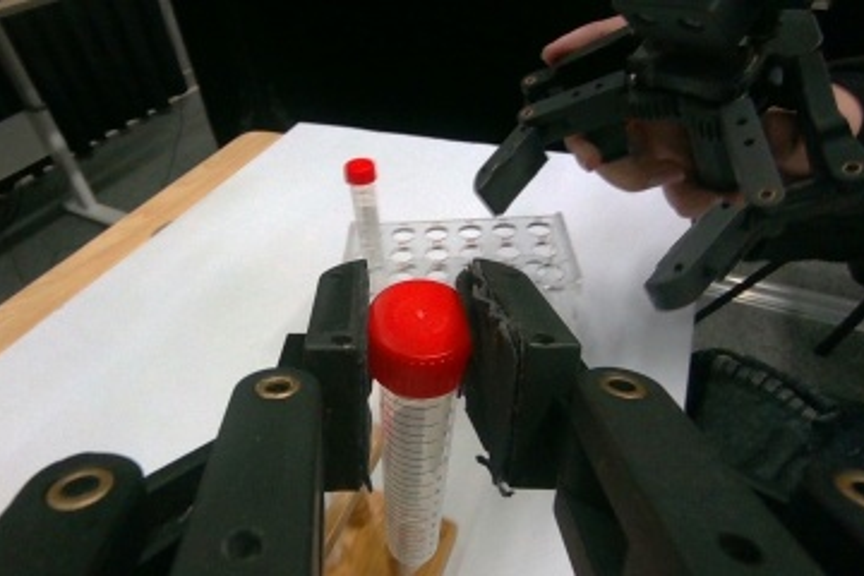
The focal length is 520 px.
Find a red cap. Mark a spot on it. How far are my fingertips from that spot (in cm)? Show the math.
Where the fingertips would meet: pixel (414, 323), depth ~ 11.4 cm
Red cap: pixel (421, 342), depth ~ 8.4 cm
Forward = object depth - fingertip depth = 8.4 - 11.4 = -3.0 cm
Right of the fingertips ~ -0.1 cm
Down from the fingertips ~ 0.1 cm
Total distance = sqrt(forward**2 + right**2 + down**2) = sqrt((-3.0)**2 + (-0.1)**2 + 0.1**2) = 3.0 cm
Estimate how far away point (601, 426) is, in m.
0.063
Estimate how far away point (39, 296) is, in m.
0.526
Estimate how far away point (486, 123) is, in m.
1.174
